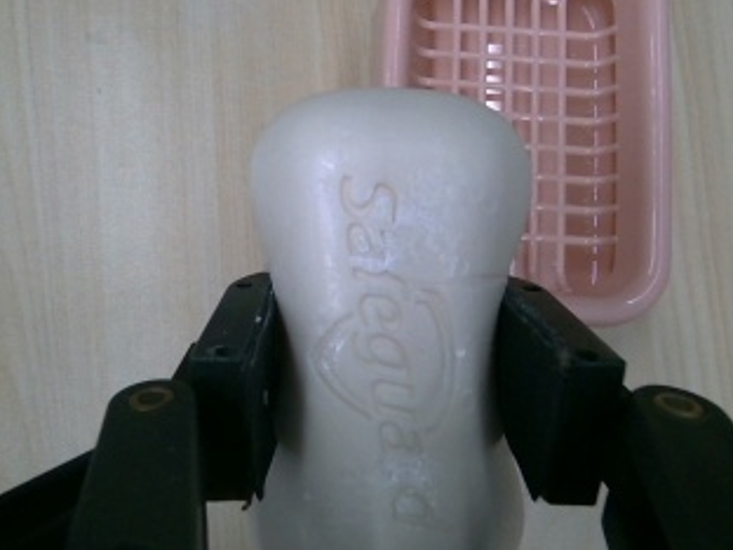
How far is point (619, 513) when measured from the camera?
0.065 meters

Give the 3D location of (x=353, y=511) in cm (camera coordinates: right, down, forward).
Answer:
(-0.2, 3.2, 6.9)

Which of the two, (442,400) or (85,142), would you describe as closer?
(442,400)

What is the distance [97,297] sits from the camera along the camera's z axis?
0.547 ft

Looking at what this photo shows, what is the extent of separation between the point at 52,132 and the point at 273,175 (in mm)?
141

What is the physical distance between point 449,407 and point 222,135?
0.458 ft

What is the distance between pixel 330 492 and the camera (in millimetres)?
70

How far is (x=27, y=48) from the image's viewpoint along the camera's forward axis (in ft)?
0.568

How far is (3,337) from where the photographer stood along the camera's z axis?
0.163 metres

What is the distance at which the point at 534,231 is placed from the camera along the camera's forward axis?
0.165 m

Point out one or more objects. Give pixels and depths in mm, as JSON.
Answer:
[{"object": "dish", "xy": [562, 132], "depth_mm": 170}]

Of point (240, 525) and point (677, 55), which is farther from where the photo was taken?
point (677, 55)

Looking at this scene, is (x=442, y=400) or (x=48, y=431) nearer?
(x=442, y=400)

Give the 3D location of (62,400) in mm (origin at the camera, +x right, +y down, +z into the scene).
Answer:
(-101, 42, 163)

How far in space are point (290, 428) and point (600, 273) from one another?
122 millimetres

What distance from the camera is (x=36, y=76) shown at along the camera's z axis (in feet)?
0.566

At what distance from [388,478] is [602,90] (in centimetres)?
15.1

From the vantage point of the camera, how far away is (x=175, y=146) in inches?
6.85
